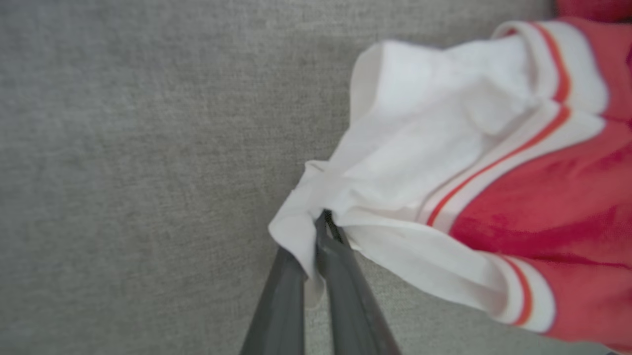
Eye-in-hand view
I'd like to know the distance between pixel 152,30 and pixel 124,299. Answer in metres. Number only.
0.085
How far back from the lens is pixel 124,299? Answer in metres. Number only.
0.077
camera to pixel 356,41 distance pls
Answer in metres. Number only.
0.078
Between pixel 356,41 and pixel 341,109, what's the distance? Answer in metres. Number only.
0.022
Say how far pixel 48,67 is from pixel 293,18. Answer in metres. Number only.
0.072
